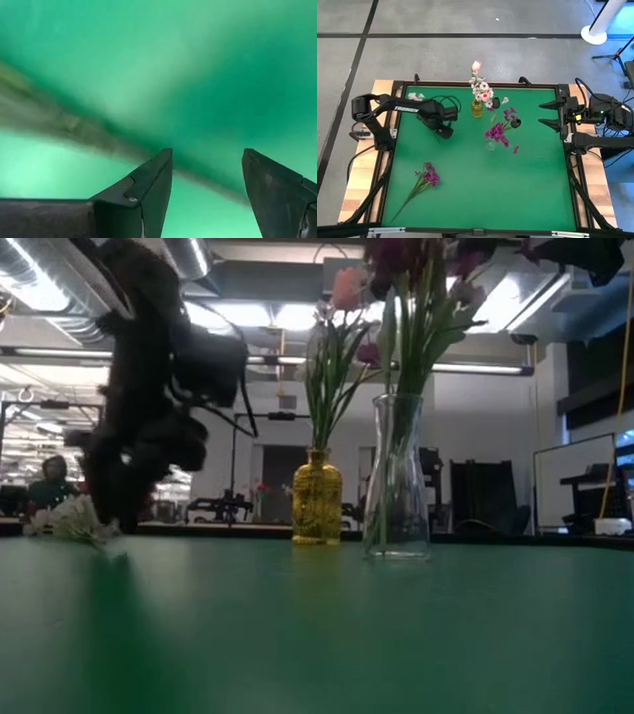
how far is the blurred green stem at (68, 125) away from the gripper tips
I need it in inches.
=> 3.4 in
